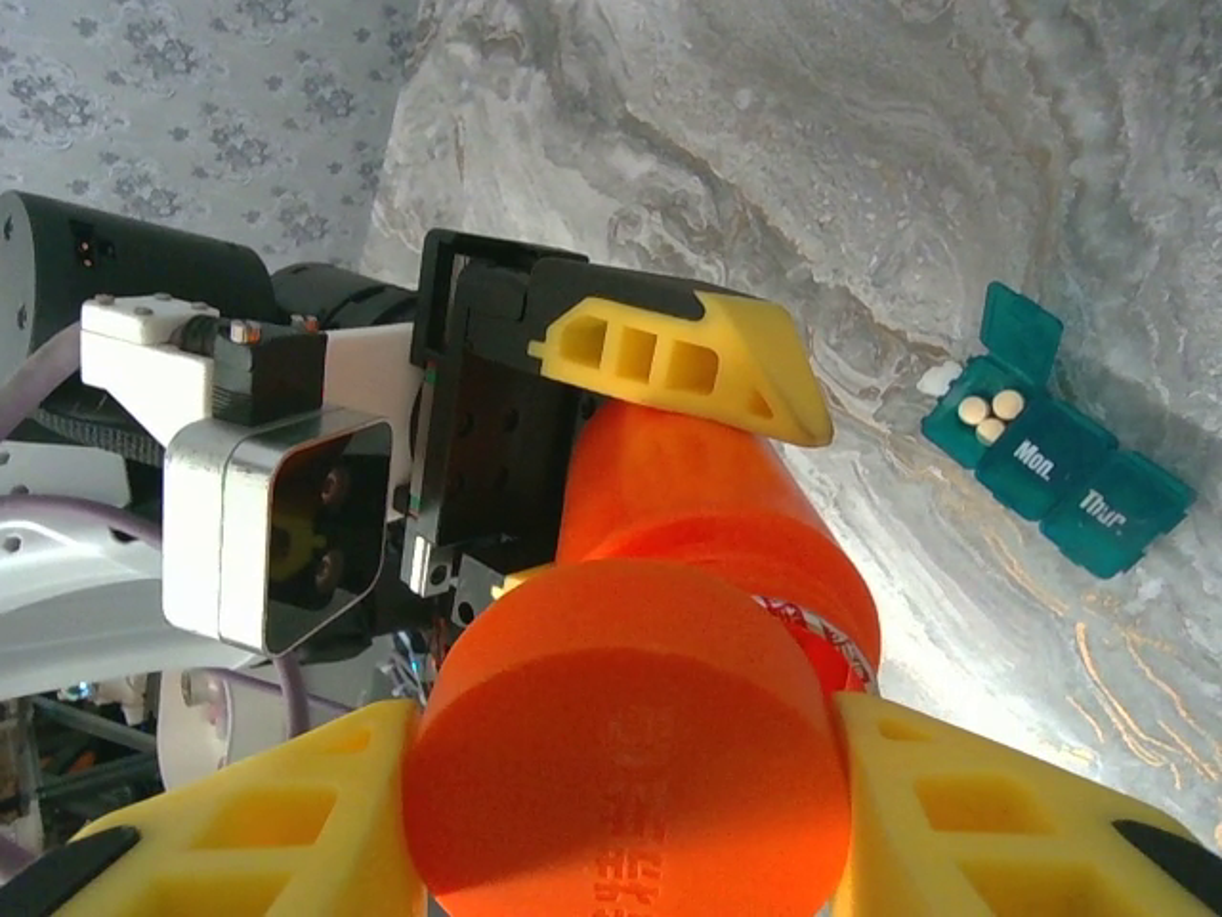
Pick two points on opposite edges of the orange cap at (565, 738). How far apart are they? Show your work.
Physical span ≈ 4.2 cm
Edges: (417, 738), (833, 738)
Span in the image = 833 − 417 = 416 px
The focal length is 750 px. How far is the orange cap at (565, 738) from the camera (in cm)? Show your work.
Depth = focal length × physical span / span in the image = 750 × 4.2 / 416 = 7.6 cm
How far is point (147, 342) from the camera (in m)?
0.137
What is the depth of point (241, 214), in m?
0.661
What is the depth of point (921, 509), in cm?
32.1
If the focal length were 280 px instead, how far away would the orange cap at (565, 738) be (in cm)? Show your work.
Depth = focal length × physical span / span in the image = 280 × 4.2 / 416 = 2.8 cm
